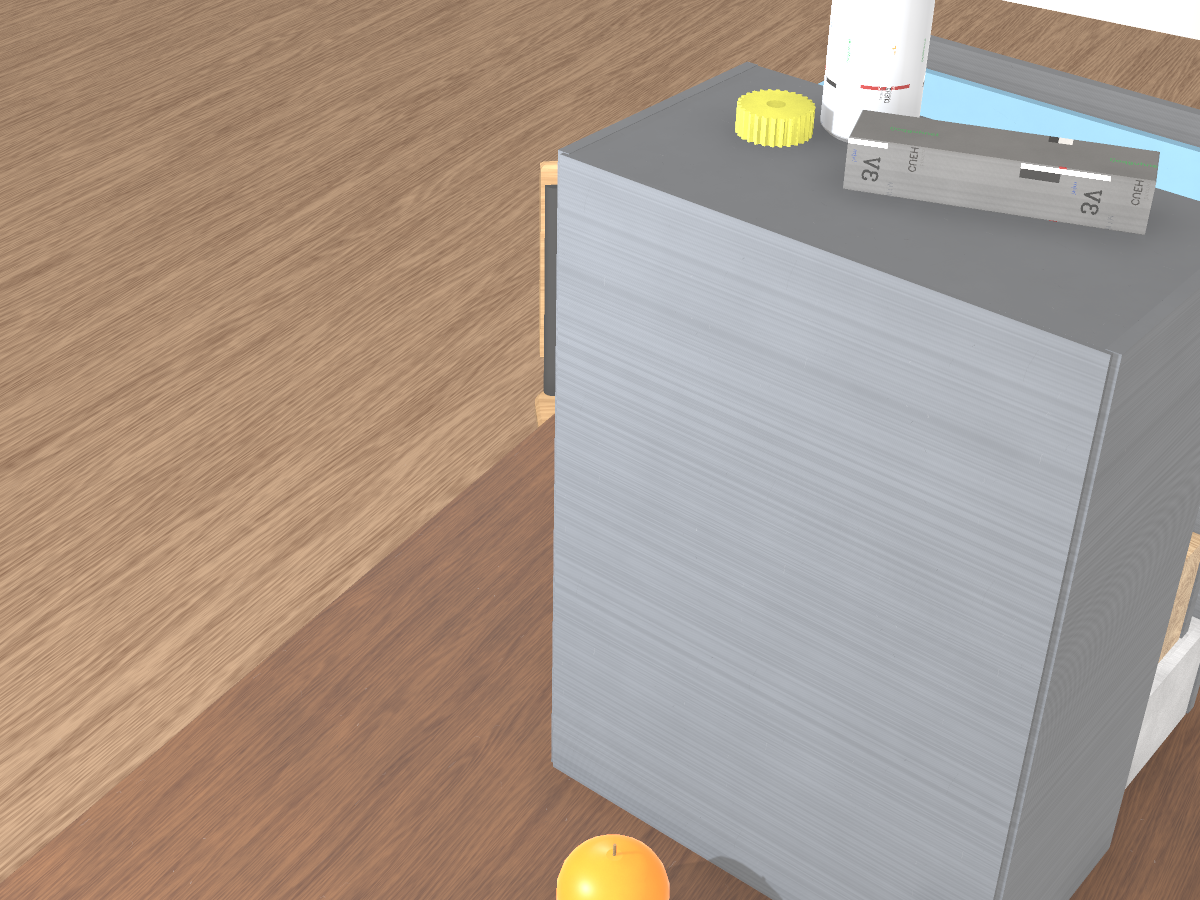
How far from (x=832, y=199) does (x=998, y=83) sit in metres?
0.323

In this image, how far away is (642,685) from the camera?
1318 millimetres

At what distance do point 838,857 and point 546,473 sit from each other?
64.8 cm

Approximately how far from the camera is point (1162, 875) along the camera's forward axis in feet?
4.449

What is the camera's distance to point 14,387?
360.7 centimetres

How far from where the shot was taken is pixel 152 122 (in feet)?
15.626

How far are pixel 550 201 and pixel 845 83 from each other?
1456 mm

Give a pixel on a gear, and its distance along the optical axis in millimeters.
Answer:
[775,118], 1145 millimeters

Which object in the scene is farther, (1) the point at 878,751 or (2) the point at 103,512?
(2) the point at 103,512

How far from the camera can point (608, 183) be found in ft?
3.676

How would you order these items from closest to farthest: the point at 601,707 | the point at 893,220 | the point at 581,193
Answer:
1. the point at 893,220
2. the point at 581,193
3. the point at 601,707

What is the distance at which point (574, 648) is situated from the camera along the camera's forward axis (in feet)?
4.440

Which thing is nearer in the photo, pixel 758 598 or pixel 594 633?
pixel 758 598

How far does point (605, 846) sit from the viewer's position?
4.152ft

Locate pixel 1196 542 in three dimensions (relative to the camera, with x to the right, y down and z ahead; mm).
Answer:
(450, 70, 1310)

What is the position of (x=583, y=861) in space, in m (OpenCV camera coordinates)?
(-0.012, 0.298, 1.258)

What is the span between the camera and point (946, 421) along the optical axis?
1026 mm

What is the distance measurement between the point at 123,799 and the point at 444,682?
0.945ft
